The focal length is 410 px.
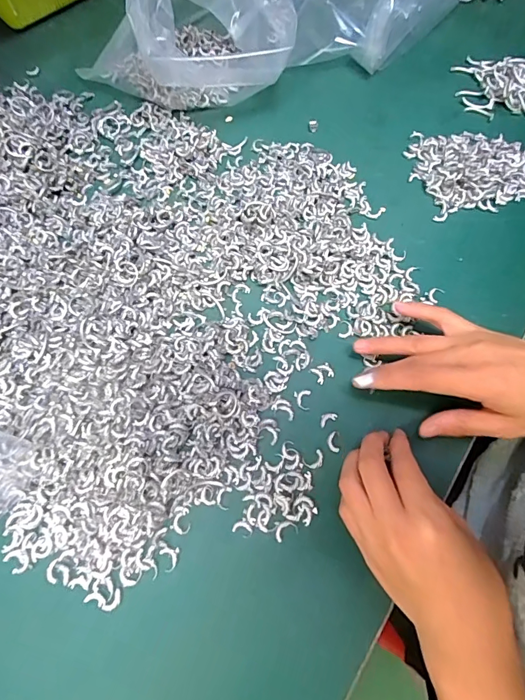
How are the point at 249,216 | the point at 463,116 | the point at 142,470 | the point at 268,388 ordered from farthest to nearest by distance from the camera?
the point at 463,116
the point at 249,216
the point at 268,388
the point at 142,470

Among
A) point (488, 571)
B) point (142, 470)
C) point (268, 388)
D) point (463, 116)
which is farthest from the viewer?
point (463, 116)

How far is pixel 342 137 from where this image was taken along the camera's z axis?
1.294ft

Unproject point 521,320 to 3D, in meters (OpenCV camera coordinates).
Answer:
(0.211, -0.025, 0.332)

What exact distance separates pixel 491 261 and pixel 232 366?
241mm

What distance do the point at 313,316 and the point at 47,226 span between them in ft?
0.834

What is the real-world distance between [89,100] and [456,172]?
15.20 inches

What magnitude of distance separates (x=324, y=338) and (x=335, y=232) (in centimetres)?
9.7

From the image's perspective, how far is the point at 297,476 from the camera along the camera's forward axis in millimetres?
306

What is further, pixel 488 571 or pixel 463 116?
pixel 463 116

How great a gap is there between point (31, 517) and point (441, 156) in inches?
17.73

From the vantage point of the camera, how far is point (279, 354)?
33.2 centimetres

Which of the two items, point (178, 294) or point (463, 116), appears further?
point (463, 116)

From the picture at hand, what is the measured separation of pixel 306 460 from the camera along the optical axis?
1.015 ft

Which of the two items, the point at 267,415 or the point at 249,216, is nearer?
the point at 267,415

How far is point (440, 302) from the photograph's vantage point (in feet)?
1.112

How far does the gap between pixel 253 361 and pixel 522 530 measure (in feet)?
0.706

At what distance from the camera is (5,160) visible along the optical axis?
1.213 ft

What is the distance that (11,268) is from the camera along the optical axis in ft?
1.126

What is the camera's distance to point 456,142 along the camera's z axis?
0.373m

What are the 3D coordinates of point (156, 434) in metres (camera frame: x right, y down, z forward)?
(-0.075, 0.059, 0.305)

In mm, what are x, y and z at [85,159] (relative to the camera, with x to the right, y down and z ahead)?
(-177, -191, 399)

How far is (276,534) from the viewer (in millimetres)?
296
